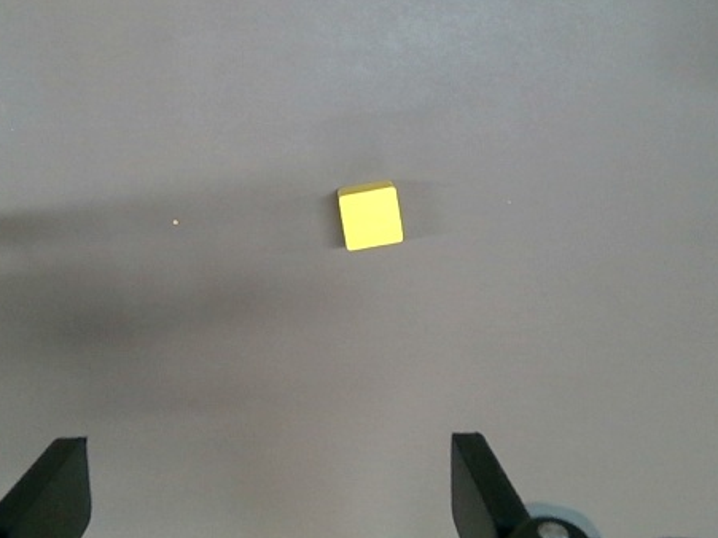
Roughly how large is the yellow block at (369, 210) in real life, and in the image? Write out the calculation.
True size ~ 5.3 cm
Endpoints: (366, 185), (375, 245)
Size in the image = sqrt((375 - 366)**2 + (245 - 185)**2) = 61 px
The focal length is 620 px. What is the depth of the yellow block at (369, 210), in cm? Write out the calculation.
Distance = focal length * true size / size in the image = 620 * 5.3 / 61 = 53.9 cm
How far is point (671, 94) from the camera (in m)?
0.547
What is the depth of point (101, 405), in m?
0.627
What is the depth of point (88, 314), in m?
0.608
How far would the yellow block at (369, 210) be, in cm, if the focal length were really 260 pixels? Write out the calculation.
Distance = focal length * true size / size in the image = 260 * 5.3 / 61 = 22.6 cm
